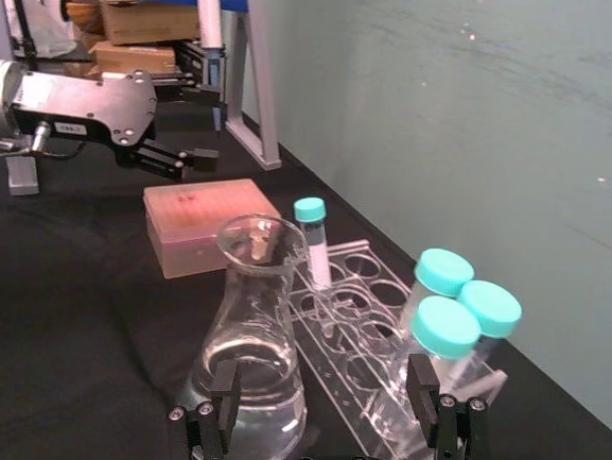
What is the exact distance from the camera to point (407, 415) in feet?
0.772

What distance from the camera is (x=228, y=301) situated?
0.720ft

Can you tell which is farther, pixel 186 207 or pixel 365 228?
pixel 365 228

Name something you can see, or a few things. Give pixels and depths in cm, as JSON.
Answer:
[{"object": "flask", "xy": [247, 344], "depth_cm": 23.4}]

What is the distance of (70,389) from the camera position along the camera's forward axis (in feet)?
0.929

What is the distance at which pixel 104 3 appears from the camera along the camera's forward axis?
62.58 inches

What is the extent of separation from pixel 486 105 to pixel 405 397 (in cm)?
67.4

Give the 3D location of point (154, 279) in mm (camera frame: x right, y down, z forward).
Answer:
(-140, 46, 385)

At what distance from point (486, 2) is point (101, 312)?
781mm

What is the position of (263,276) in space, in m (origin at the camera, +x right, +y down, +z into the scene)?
(-0.020, 0.022, 0.196)

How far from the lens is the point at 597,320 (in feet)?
2.190

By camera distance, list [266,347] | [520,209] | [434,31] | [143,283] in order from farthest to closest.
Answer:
1. [434,31]
2. [520,209]
3. [143,283]
4. [266,347]

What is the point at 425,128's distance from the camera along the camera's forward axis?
89.8cm

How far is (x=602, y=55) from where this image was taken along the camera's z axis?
23.34 inches

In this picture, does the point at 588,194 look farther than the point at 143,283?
Yes

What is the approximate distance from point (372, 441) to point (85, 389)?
0.656ft

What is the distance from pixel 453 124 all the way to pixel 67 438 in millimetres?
804

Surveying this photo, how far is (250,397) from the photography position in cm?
24.1
